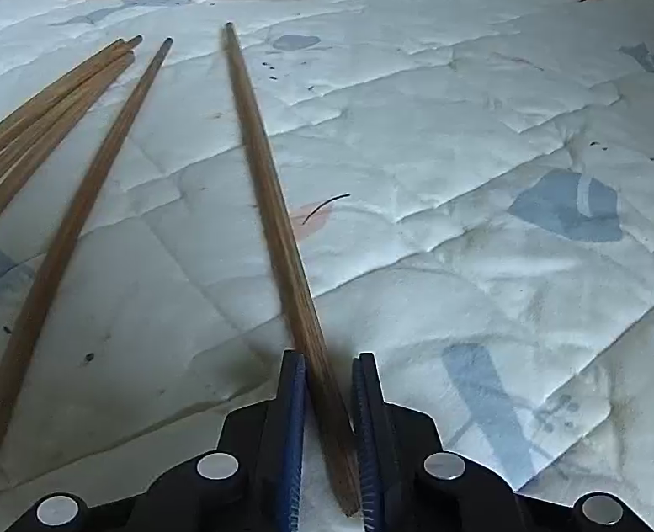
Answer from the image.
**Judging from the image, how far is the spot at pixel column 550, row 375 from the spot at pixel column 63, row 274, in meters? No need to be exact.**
It's about 0.15 m.

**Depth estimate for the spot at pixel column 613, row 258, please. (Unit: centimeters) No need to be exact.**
16 cm from the camera.

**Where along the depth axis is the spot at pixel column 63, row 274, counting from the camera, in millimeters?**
About 149 mm from the camera.

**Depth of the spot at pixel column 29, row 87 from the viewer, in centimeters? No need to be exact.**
The depth is 22 cm.

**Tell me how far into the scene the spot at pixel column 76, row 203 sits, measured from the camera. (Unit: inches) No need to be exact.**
The depth is 7 in.

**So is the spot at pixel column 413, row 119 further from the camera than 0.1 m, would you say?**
yes

